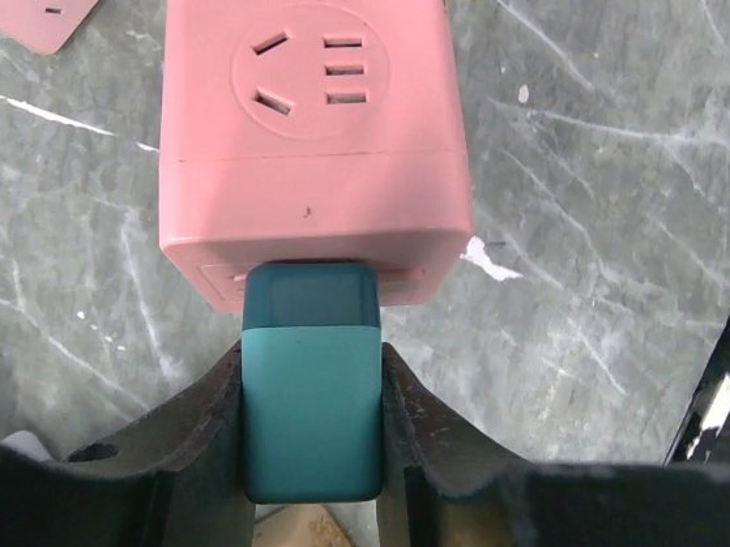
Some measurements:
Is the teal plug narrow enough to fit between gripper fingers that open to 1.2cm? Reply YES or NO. NO
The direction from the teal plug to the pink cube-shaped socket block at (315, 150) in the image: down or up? up
